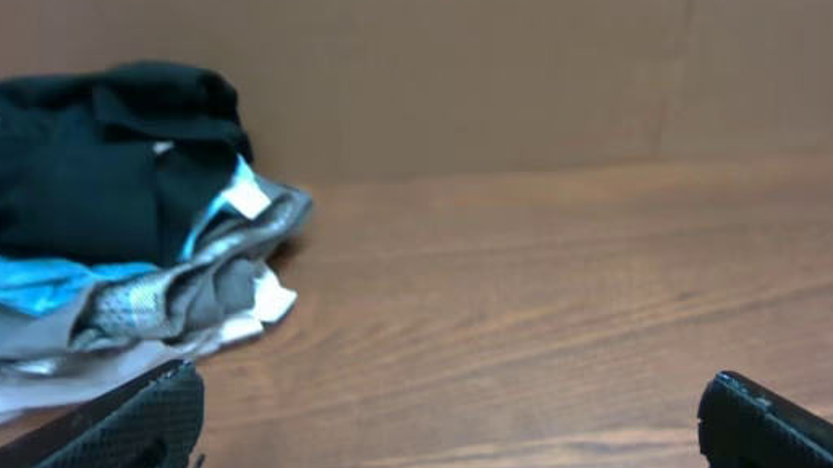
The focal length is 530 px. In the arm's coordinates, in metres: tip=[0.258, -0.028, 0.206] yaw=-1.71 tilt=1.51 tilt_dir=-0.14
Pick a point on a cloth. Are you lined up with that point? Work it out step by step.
Cloth: pixel (60, 187)
Going straight down, the gripper lands: below the image
Offset right in the image ≈ -0.243 m
Offset up in the image ≈ 0.218 m
Image right, in the arm's axes = (cos(yaw), sin(yaw)) = (cos(-1.71), sin(-1.71)) = (-0.139, -0.990)
Image up, in the arm's axes = (-sin(yaw), cos(yaw)) = (0.990, -0.139)
Move = offset right * image right + offset up * image up = -0.243 * (-0.139, -0.990) + 0.218 * (0.990, -0.139) = (0.250, 0.210) m
Goal = tip + move = (0.258, -0.028) + (0.250, 0.210) = (0.508, 0.182) m
Distance to move = sqrt(0.250^2 + 0.210^2) = 0.326 m
Lined up (within 0.02 m)? 0.326 >= 0.02, so no
